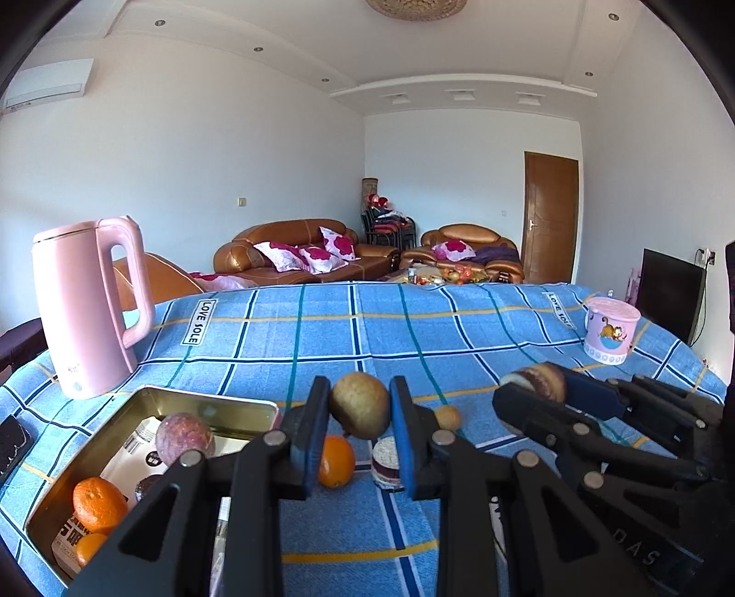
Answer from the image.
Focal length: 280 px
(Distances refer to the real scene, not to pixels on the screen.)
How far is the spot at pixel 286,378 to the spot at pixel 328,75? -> about 3.90 metres
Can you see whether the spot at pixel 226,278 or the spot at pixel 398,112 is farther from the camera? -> the spot at pixel 398,112
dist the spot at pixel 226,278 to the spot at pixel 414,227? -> about 3.37 metres
